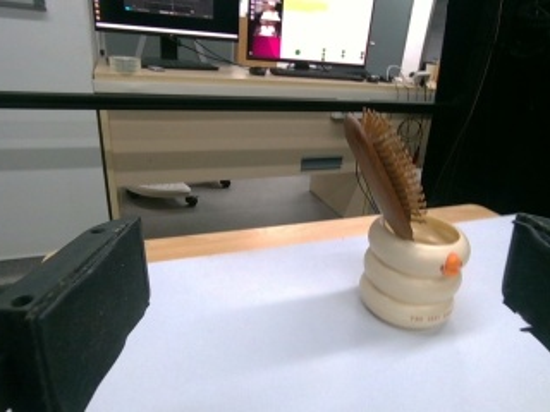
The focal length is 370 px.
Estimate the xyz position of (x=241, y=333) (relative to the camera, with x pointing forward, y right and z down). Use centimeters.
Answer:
(36.7, -3.3, 12.6)

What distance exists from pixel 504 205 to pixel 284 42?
4.030 feet

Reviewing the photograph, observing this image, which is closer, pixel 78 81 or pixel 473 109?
pixel 78 81

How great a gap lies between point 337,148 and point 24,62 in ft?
3.949

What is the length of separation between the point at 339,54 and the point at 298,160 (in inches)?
23.99

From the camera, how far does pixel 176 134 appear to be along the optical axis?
4.748 feet

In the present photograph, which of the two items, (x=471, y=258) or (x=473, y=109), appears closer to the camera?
(x=471, y=258)

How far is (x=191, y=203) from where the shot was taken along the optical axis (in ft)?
6.713

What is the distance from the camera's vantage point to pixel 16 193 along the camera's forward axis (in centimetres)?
131.1

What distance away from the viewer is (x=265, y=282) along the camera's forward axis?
0.449 metres

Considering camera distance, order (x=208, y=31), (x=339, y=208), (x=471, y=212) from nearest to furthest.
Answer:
(x=471, y=212), (x=208, y=31), (x=339, y=208)

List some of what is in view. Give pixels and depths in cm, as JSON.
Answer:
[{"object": "brown wooden hairbrush", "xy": [385, 172], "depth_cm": 32.4}, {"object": "cream ringed cup", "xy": [411, 277], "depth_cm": 36.2}]

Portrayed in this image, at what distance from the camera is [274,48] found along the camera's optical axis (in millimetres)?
1742

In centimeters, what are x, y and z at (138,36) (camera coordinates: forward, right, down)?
(189.6, -68.9, -85.6)

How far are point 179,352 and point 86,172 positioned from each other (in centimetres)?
120.5

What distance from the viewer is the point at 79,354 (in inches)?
2.60

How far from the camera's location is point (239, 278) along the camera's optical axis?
45.2 centimetres

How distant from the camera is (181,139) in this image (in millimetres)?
1463
